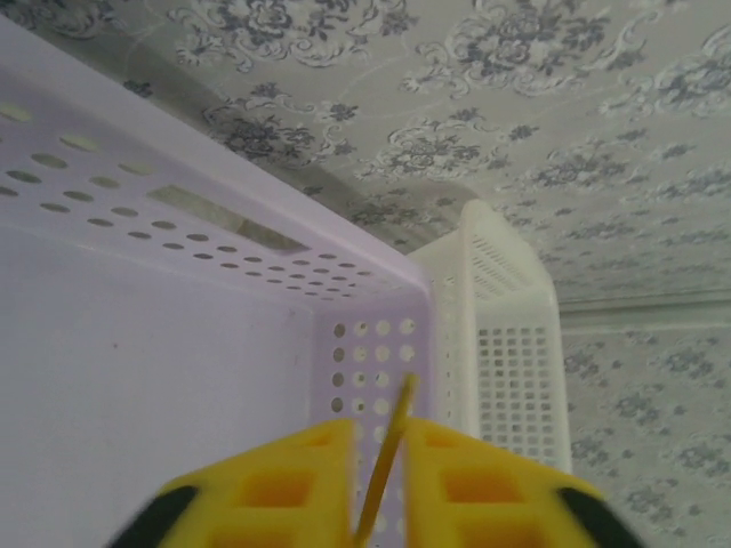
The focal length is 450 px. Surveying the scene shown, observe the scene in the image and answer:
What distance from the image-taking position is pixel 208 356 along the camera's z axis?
0.215 meters

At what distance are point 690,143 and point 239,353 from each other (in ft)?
0.827

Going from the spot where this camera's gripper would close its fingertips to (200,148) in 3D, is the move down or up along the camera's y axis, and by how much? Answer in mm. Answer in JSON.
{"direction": "up", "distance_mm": 71}

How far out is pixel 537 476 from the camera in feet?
0.218

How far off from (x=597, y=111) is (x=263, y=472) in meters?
0.202

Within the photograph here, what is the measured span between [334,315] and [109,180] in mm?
165

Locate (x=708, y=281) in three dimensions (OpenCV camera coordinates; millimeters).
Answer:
(384, 8, 505)

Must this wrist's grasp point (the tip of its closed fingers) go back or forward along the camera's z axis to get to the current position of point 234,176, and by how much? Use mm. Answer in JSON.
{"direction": "forward", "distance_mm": 45}

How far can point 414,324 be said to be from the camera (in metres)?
0.250

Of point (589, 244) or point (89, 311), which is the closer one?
point (89, 311)

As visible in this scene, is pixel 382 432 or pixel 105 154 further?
pixel 382 432

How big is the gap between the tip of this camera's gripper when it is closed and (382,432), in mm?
165

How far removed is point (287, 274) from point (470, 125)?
113 mm

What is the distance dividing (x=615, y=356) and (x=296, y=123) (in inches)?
22.82

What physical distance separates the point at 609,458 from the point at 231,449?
56.1 centimetres

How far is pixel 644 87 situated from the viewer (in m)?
0.182

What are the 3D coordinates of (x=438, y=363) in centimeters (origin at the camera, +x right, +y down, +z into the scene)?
(3.5, 4.7, 23.6)

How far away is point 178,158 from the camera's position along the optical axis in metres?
0.123

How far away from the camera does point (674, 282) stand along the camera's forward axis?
0.508 m

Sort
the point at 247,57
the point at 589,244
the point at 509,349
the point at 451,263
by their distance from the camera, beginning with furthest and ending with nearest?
the point at 509,349 → the point at 589,244 → the point at 451,263 → the point at 247,57

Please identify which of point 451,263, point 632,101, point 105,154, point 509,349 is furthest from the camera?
point 509,349

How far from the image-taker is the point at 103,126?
0.352 feet

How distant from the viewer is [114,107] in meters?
0.108

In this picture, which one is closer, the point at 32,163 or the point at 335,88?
the point at 32,163

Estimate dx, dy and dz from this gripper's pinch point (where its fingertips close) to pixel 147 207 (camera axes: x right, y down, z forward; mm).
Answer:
(-76, -58, 56)

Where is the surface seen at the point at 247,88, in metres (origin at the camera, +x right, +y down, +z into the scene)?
(-0.052, -0.078, 0.186)

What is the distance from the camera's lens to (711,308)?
55.4 centimetres
